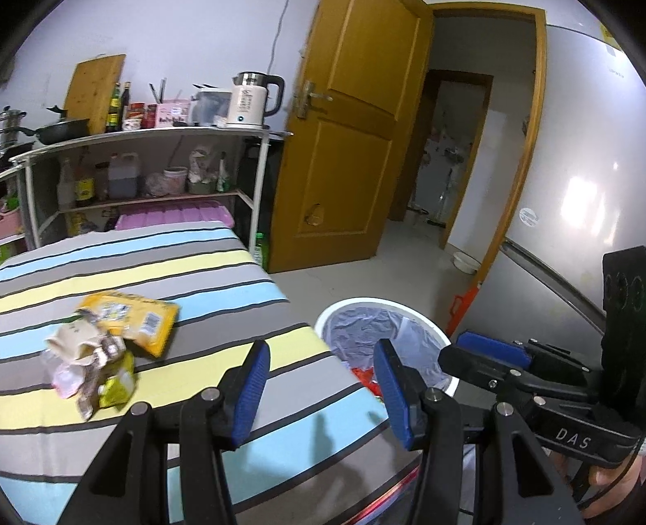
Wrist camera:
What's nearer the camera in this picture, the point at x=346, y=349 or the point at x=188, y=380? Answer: The point at x=188, y=380.
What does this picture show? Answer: It shows a room with black and blue robot grippers over a striped tablecloth holding crumpled wrappers, with a lined bin, a shelf of kitchen items, a wooden door and a silver fridge-like surface beyond.
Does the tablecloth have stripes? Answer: Yes, it does.
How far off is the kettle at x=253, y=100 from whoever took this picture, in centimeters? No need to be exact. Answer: 77 centimeters.
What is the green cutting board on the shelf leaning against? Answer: The cutting board is actually light brown wood, and it leans against the wall.
